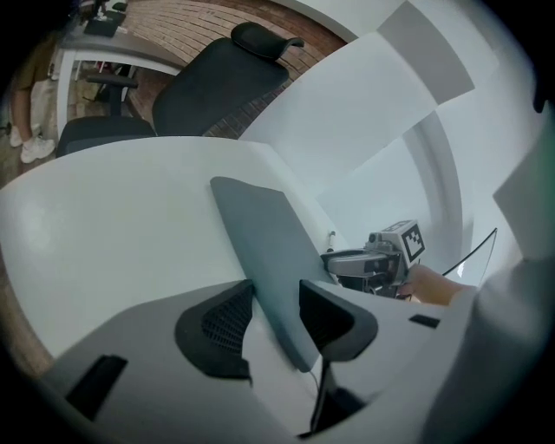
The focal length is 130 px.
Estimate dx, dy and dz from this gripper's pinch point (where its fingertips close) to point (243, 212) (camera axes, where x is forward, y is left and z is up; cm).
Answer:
(3.9, 4.8, 6.1)

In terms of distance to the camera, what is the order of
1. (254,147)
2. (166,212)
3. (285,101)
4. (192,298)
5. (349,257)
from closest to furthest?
1. (192,298)
2. (166,212)
3. (349,257)
4. (254,147)
5. (285,101)

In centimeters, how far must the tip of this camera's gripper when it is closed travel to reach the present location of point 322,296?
3.9

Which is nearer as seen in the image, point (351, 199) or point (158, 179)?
point (158, 179)

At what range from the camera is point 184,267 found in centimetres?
7.8

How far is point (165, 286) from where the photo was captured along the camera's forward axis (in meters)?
0.062

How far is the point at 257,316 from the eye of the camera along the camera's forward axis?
112mm

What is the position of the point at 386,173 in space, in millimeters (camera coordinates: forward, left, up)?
(426, -446, 187)

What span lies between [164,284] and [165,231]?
3.9cm

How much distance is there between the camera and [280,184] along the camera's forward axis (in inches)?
12.55

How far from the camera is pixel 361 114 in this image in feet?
1.133

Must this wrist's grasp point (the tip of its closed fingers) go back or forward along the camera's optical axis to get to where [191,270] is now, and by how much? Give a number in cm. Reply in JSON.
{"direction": "back", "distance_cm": 2.9}

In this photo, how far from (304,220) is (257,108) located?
62.3 centimetres

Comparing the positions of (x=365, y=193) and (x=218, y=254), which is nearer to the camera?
(x=218, y=254)

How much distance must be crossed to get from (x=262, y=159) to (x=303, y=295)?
0.311 m

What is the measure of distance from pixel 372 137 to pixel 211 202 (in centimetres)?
55.9

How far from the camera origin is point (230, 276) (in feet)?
0.336

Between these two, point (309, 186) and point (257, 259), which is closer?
point (257, 259)

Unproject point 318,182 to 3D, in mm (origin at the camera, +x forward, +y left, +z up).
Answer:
(500, -166, 146)

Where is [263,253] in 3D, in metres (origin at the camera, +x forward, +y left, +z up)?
(0.139, 0.015, -0.038)

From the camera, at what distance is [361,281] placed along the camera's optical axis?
0.648ft

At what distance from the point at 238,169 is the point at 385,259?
10.81 inches

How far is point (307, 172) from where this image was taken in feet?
1.613

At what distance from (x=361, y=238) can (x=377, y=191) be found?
0.242 meters

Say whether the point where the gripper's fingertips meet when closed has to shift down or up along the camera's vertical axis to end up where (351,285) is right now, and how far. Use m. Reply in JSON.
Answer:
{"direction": "down", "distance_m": 0.071}

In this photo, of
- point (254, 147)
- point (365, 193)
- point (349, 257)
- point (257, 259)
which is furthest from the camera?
point (365, 193)

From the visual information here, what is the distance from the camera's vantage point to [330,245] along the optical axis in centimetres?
32.4
